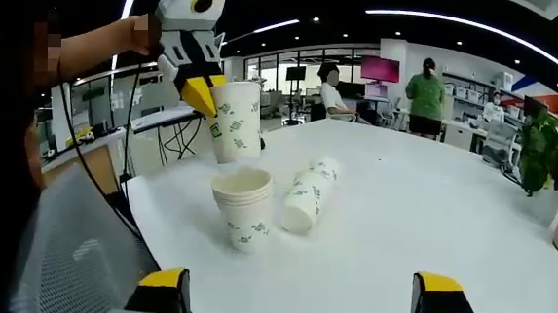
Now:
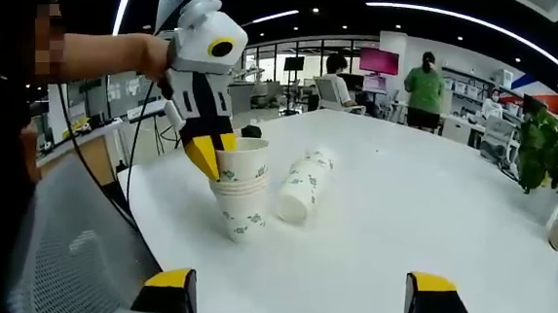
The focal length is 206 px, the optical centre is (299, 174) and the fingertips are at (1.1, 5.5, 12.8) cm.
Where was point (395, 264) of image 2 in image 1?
[400, 269]
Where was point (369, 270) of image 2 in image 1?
[373, 276]
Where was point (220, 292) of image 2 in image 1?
[222, 300]
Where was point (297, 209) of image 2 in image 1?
[301, 220]
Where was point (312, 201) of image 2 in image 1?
[316, 212]
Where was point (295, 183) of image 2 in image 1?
[299, 194]
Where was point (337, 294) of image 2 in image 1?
[341, 300]
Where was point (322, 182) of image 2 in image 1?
[326, 193]
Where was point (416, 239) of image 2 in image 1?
[420, 244]
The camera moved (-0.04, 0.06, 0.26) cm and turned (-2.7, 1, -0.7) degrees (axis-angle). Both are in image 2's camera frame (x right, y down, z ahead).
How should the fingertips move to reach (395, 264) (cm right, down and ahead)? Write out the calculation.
Same point in image 1: (400, 269)
Lens distortion: too large to triangulate
Depth ≈ 22.9 cm
Right of the camera ≈ 12.5 cm
Down from the camera ≈ 11.8 cm
From the fingertips = (right, down, depth) - fingertips = (12.5, 11.8, 22.9) - (1.1, 5.5, 12.8) = (11.4, 6.3, 10.1) cm
Is that point where the fingertips would close? no
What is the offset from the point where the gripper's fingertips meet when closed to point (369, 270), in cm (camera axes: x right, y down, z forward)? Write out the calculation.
Same point in image 1: (373, 276)
Lens distortion: too large to triangulate
Depth ≈ 22.4 cm
Right of the camera ≈ 8.6 cm
Down from the camera ≈ 11.8 cm
From the fingertips = (right, down, depth) - fingertips = (8.6, 11.8, 22.4) - (1.1, 5.5, 12.8) = (7.5, 6.3, 9.6) cm
Is that point where the fingertips would close? no
